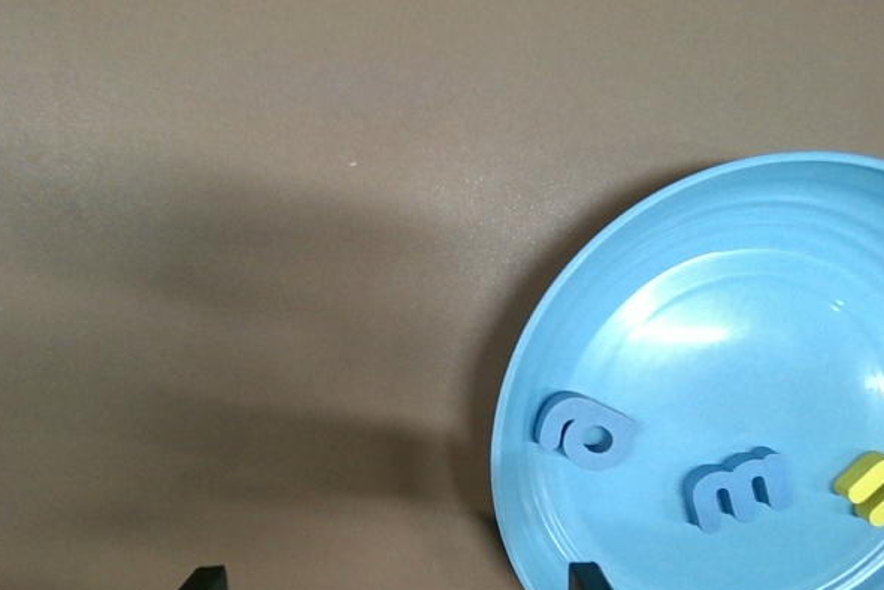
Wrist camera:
### Laying a cloth over one half of the frame, right or left, which half leaves the yellow n-shaped letter uncovered?
Left.

### Would at least one of these be false in the camera view: 'the yellow n-shaped letter is right of the gripper', 'the gripper is left of the yellow n-shaped letter'?
No.

